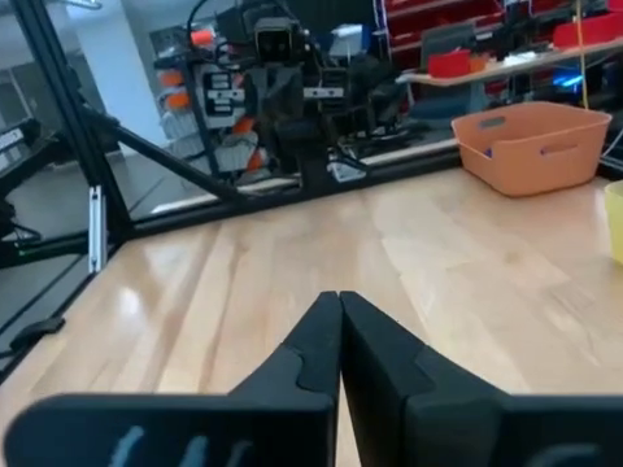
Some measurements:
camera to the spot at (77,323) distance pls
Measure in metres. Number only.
0.49
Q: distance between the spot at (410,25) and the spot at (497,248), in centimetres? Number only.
402
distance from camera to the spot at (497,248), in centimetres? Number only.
45
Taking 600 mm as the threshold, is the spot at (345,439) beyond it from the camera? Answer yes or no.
No.
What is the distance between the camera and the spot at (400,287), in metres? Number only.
0.42
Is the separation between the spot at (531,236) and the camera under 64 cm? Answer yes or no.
Yes.
